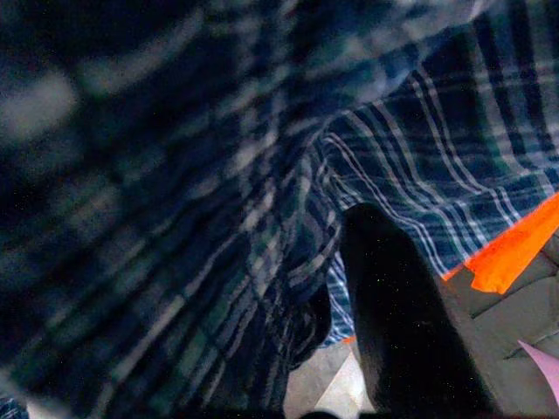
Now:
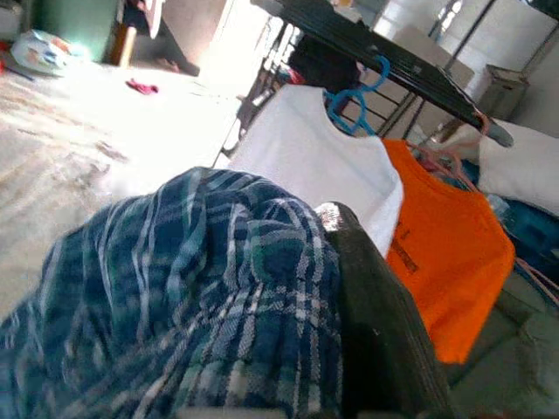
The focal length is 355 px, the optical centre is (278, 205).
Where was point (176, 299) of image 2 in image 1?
moved
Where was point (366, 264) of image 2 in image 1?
on the gripper
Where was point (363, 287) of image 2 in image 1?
on the gripper
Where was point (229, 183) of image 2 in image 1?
on the gripper
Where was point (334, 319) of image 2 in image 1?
on the gripper
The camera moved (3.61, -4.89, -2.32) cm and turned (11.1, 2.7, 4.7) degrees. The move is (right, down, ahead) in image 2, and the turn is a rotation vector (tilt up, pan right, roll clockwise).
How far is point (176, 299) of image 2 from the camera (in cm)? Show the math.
Match in image 1: it moved, so can't triangulate
Depth by eye ≈ 8.6 cm
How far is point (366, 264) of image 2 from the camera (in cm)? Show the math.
Match in image 1: it moves with the camera, so can't triangulate
Depth by eye ≈ 6.9 cm
